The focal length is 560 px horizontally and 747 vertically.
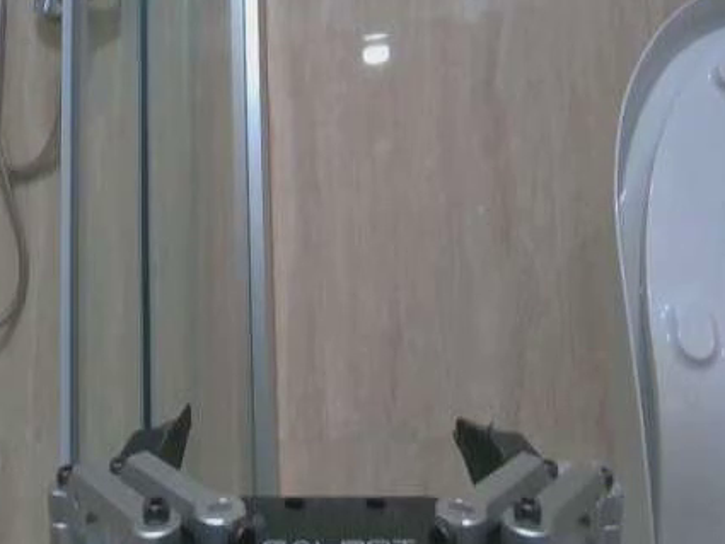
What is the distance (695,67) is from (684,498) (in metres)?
0.33

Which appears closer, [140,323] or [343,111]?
[140,323]

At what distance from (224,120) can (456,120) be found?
36.3 centimetres

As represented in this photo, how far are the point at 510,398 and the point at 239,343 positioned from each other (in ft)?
1.33

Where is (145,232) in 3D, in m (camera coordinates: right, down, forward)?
(-0.196, -0.027, 0.481)

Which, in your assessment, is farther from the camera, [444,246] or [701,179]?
[444,246]

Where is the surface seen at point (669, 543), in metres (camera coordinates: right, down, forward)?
(0.248, 0.166, 0.485)

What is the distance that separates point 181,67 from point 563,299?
599mm

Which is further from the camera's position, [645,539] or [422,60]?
[422,60]

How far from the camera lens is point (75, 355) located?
15.82 inches

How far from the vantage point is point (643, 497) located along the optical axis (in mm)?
499

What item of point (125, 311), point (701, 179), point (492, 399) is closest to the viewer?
point (125, 311)

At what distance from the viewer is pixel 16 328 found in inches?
34.10

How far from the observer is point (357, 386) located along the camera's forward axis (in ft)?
2.83

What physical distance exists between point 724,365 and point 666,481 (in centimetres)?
8.9

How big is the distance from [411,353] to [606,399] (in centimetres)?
28.0

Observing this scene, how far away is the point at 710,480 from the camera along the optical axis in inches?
19.04

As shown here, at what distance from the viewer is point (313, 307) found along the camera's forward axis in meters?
0.88

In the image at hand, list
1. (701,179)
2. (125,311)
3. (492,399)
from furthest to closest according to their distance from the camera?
(492,399) > (701,179) > (125,311)

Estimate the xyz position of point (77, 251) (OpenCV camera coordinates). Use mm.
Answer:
(-228, -12, 420)

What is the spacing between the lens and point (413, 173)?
35.18 inches

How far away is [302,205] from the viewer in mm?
894

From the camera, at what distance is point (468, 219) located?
0.88 meters
